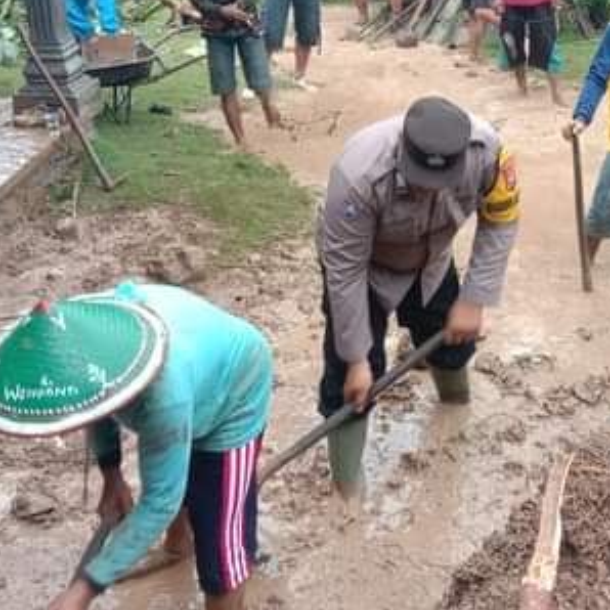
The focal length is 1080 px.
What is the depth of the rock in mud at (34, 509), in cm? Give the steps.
Edges: (11, 507), (57, 507)
Actual size ≈ 15.9 cm
Size in pixels = 57 - 11 = 46 px
Depth = focal length × actual size / size in pixels = 1080 × 15.9 / 46 = 373.3 cm
